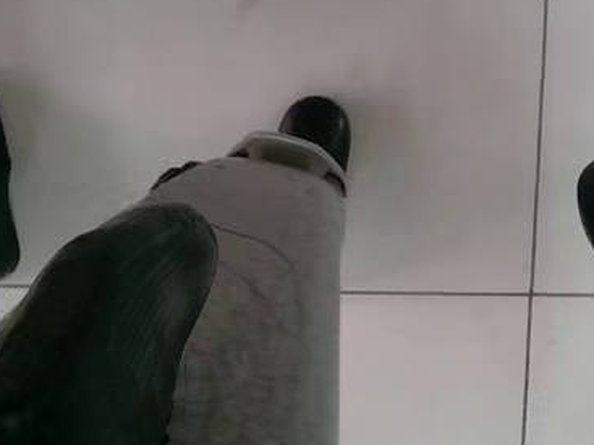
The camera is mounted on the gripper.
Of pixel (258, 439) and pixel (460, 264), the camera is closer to pixel (258, 439).
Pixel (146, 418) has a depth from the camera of 78 millimeters.
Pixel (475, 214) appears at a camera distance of 572 millimeters.
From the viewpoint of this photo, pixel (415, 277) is 584 millimeters away.
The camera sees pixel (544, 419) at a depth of 633 millimeters.
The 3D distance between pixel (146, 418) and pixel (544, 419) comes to 633 millimeters.
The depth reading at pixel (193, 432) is 98 millimeters.
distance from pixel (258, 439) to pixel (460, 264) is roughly 500 millimeters
